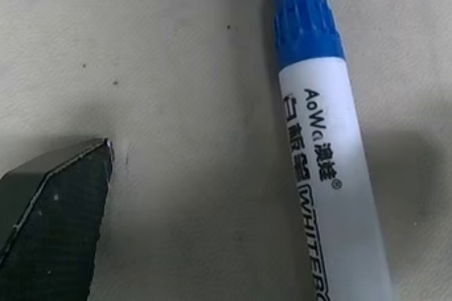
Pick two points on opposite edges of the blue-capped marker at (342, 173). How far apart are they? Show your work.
Actual span ~ 1.3 cm
Opposite edges: (298, 181), (367, 169)
Span in the image = sqrt((367 - 298)**2 + (181 - 169)**2) = 70 px
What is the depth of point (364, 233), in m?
0.09
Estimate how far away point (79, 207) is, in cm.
8.3
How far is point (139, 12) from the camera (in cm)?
11.4
